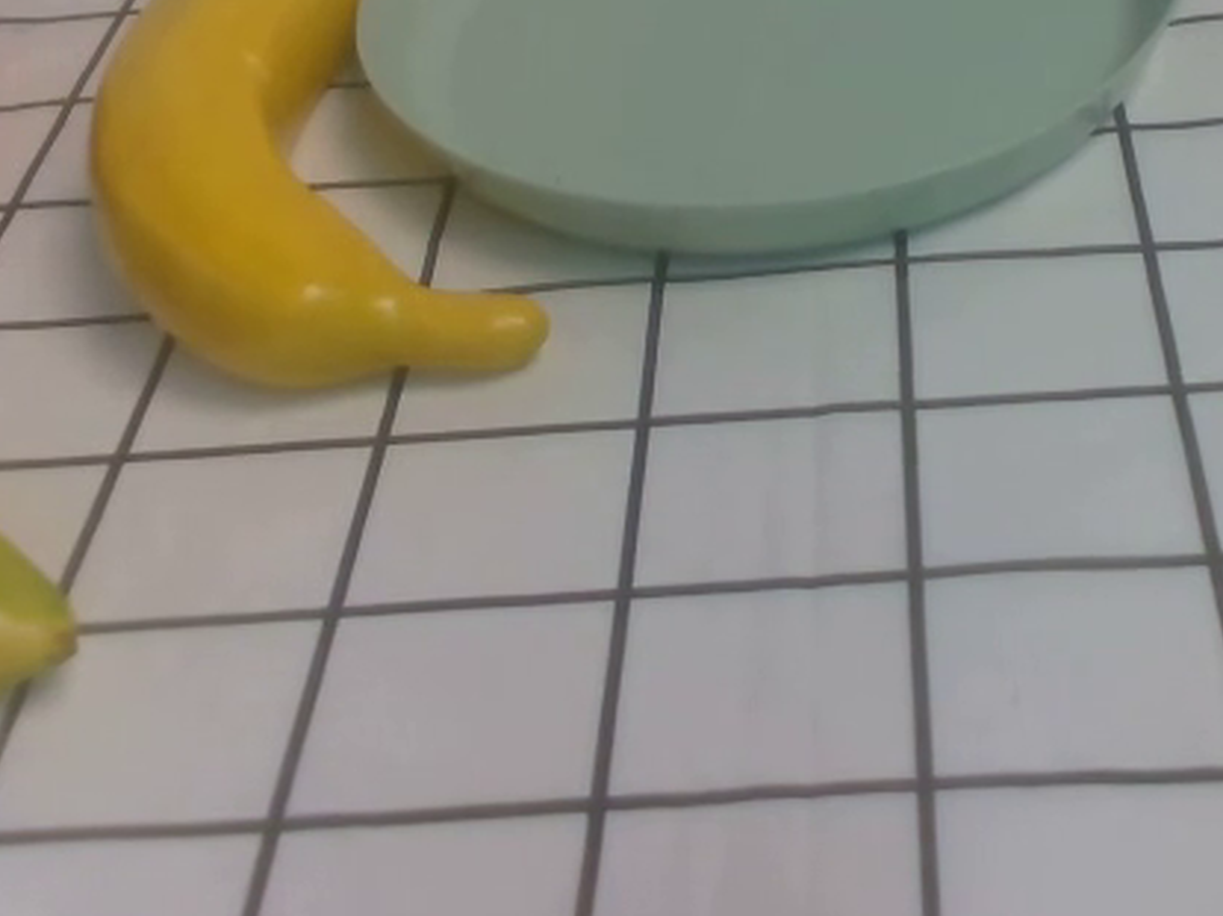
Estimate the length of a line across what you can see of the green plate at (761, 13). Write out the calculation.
Physical size ≈ 18.3 cm
Edge pixels: (361, 11), (1168, 11)
Apparent size = 1168 − 361 = 807 px
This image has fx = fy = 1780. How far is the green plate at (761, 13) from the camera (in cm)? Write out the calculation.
Distance = focal length × physical size / apparent size = 1780 × 18.3 / 807 = 40.4 cm
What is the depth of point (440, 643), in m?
0.296
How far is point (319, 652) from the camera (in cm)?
29.7
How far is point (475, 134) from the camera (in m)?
0.399
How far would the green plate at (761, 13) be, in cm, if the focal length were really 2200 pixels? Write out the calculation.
Distance = focal length × physical size / apparent size = 2200 × 18.3 / 807 = 49.9 cm
